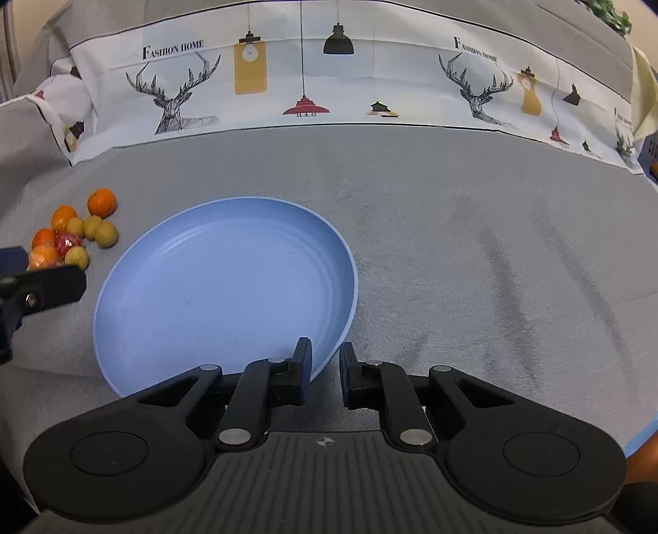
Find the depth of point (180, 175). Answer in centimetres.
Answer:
35.1
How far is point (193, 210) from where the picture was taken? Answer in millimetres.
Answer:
211
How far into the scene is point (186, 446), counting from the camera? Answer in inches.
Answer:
2.1
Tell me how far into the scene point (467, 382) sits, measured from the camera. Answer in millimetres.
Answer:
80
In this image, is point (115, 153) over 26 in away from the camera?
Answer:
no
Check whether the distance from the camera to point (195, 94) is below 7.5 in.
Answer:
no
